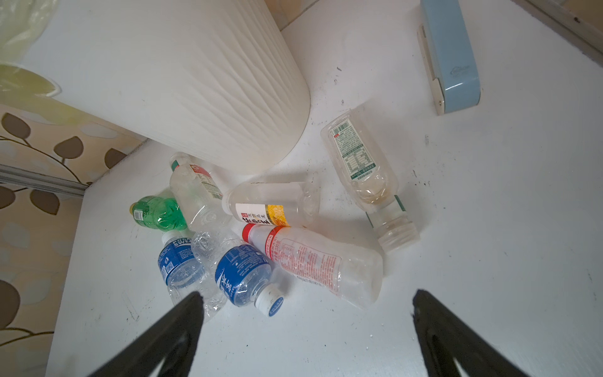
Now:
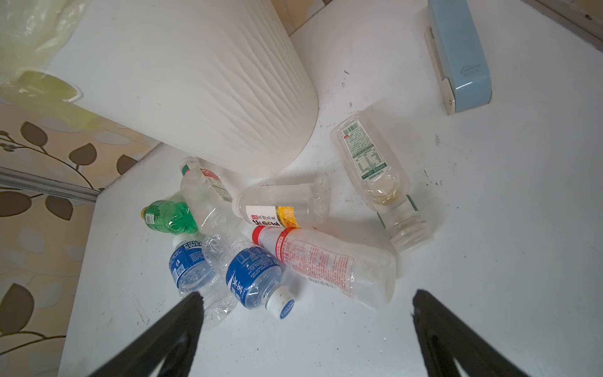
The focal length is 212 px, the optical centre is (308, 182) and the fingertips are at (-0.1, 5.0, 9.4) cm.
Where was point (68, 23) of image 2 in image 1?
[41, 15]
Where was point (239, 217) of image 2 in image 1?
[229, 214]
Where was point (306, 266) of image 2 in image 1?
[294, 265]
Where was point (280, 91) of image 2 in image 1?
[270, 88]
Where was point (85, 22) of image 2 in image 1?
[60, 15]
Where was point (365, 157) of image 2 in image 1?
[354, 156]
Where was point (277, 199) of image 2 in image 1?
[268, 197]
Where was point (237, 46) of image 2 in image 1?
[224, 41]
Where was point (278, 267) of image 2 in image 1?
[268, 265]
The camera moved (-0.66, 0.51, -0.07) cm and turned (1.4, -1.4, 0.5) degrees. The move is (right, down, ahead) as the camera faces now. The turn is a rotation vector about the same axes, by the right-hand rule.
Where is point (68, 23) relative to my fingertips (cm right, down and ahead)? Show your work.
In image 1: (41, 15)
Lens distortion: small
With the camera's turn undone = (41, 15) rotated by (-1.4, 1.4, -0.5) degrees = (57, 30)
Shift in x = 57 - 68 = -11 px
Pixels from centre = 57 - 308 = -251 px
Depth = (focal length · move right - pixels from centre · move ahead) / shift = (212 · (-0.66) - (-251) · (-0.07)) / (-11) = (-139.92 - 17.57) / (-11) = -157.49 / (-11) = 14.3 cm
Right of the camera ≈ -16.3 cm
Down from the camera ≈ -10.0 cm
From the fingertips = (right, down, depth) - fingertips = (-16.3, -10.0, 14.3) - (-0.1, 5.0, 9.4) = (-16.2, -15.0, 4.9) cm
Between the fingers? no
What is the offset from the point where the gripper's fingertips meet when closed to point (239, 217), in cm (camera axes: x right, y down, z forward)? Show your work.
In image 1: (229, 214)
Lens distortion: small
With the camera's turn undone = (229, 214) rotated by (-1.4, 1.4, -0.5) degrees = (235, 220)
Shift in x = 235 - 239 = -4 px, too small to triangulate
Depth by eye ≈ 33.9 cm
Right of the camera ≈ -11.2 cm
Down from the camera ≈ 5.2 cm
From the fingertips = (right, down, depth) - fingertips = (-11.2, 5.2, 33.9) - (-0.1, 5.0, 9.4) = (-11.1, 0.2, 24.5) cm
Between the fingers? no
